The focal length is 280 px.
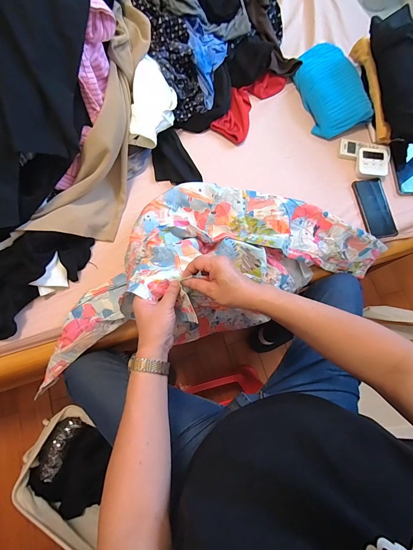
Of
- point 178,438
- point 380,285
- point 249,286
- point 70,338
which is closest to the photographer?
point 249,286

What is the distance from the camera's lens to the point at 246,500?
28.0 cm

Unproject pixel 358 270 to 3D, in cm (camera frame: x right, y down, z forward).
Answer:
(40.1, -1.1, 74.8)

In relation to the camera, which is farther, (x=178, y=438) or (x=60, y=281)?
(x=60, y=281)

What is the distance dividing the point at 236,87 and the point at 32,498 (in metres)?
1.345

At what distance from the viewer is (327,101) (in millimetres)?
791

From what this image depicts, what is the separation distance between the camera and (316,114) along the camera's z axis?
801mm

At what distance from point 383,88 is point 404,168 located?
0.216 meters

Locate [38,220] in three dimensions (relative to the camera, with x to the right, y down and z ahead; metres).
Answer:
(-0.359, -0.116, 0.595)

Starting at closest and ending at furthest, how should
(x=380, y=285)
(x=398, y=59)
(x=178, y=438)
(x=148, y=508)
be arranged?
(x=148, y=508) < (x=178, y=438) < (x=398, y=59) < (x=380, y=285)

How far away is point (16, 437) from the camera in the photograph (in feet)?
3.228

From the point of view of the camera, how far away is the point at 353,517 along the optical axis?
0.751 ft

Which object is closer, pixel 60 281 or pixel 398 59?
pixel 60 281

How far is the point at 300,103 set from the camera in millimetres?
826

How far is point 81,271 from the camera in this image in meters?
0.652

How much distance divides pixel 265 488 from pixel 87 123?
693 millimetres

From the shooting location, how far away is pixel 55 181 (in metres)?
0.594

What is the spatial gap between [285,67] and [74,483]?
4.695 ft

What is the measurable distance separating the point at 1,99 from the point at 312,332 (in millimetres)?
627

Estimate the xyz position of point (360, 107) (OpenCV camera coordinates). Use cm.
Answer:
(41.6, -45.4, 77.7)

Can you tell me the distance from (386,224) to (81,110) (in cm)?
75.4

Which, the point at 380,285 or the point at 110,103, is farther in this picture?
the point at 380,285

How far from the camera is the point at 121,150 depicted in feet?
2.160
